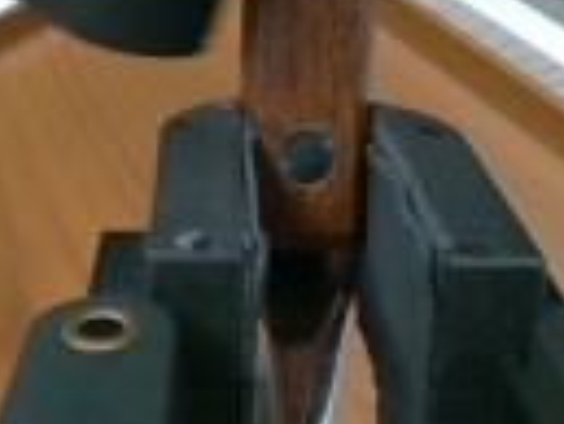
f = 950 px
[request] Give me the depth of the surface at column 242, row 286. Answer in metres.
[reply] 0.071
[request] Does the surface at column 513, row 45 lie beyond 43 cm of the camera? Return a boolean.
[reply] false
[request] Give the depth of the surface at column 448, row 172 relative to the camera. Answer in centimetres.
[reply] 8.5
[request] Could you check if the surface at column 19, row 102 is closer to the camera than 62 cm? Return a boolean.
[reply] true
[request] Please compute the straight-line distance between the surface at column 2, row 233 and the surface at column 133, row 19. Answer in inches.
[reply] 7.3
